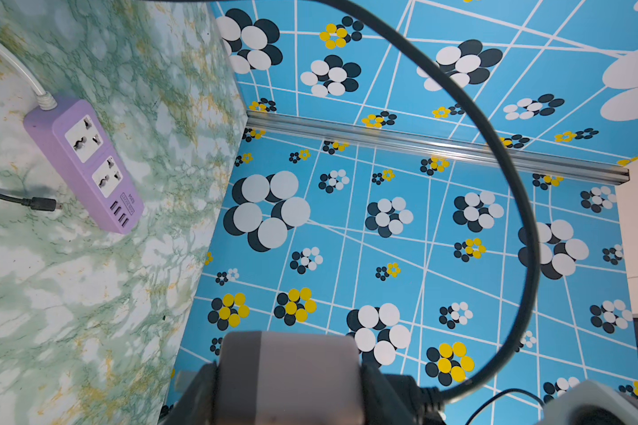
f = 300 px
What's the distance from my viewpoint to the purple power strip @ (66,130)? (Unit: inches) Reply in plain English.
The z-distance from the camera to the purple power strip @ (66,130) is 10.8 in.

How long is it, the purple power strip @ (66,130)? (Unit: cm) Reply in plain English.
Taking its longest dimension, the purple power strip @ (66,130) measures about 15.4 cm.

